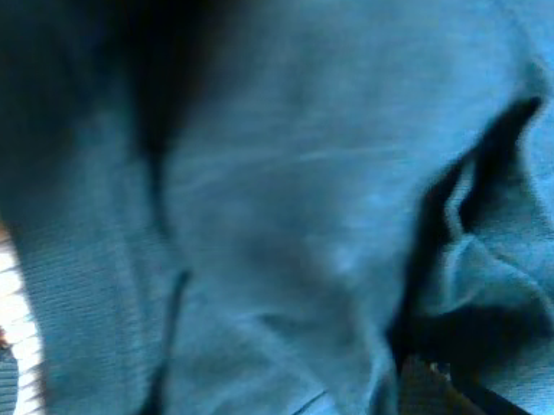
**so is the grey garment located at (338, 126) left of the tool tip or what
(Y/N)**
N

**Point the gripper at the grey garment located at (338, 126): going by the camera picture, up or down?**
up

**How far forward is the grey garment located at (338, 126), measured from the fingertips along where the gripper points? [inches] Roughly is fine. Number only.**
1

